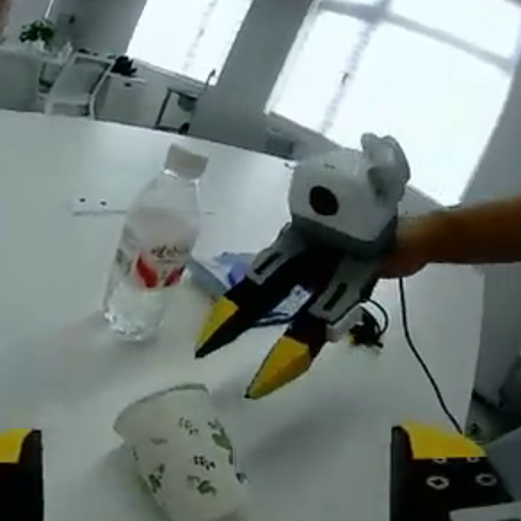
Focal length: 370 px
with the white cap at column 189, row 164 as reference, is the paper cup up or down in the image -> down
Judging by the image, which way, down or up, should the bottle go to reach the paper cup? -> down
Quick one: the bottle wider than 3cm? Write 1 for yes and 0 for no. -> 1
